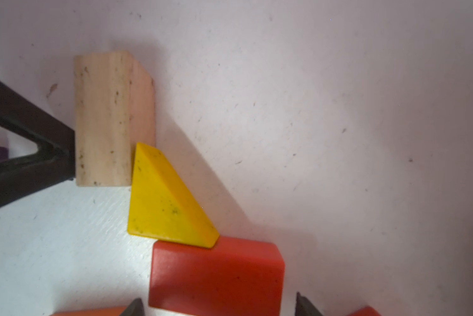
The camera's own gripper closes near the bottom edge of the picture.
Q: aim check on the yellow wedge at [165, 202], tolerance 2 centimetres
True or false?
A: false
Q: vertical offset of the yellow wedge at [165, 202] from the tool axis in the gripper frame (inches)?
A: up by 1.5
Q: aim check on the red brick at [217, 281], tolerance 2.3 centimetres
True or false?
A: true
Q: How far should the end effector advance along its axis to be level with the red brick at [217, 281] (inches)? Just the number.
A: 0.2
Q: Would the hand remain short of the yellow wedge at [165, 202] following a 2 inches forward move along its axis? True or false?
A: false
